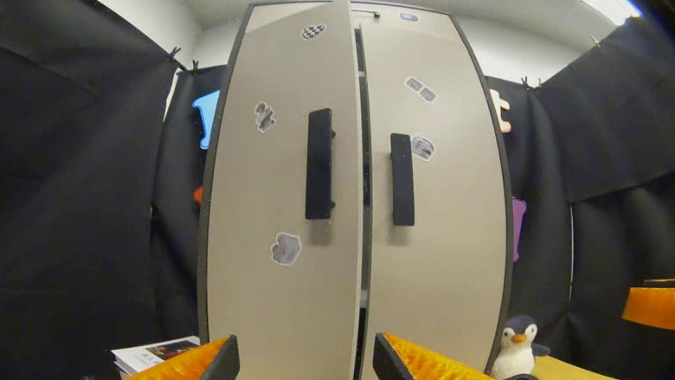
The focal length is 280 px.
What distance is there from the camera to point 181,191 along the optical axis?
0.744 metres

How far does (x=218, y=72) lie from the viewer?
86.4 centimetres

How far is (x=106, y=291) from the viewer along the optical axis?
1.502ft

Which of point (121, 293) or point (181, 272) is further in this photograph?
point (181, 272)

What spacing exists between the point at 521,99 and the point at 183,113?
116.5 centimetres

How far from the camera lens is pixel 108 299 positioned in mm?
458

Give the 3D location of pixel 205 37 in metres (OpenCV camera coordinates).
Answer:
(-0.763, -1.096, 1.319)

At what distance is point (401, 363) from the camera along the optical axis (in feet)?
0.301

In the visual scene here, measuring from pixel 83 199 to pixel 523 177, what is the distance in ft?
3.949

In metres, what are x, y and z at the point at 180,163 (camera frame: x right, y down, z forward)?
(-0.487, -0.107, 0.766)

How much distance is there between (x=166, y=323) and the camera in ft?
2.121

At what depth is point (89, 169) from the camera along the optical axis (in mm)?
468

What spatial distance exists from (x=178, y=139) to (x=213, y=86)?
25.9 cm

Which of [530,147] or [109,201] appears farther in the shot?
[530,147]

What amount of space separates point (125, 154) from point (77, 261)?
1.166ft

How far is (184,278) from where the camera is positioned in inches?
27.40

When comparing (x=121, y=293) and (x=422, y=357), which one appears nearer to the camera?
(x=422, y=357)
